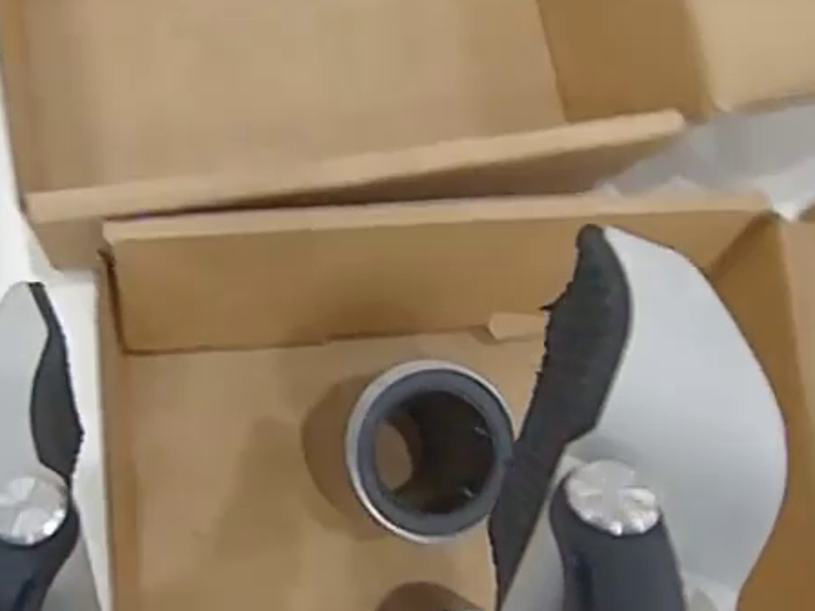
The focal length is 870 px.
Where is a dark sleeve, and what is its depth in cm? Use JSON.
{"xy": [432, 455], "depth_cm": 27.6}
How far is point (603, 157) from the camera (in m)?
0.270
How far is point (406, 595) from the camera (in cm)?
29.8
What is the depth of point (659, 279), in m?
0.101
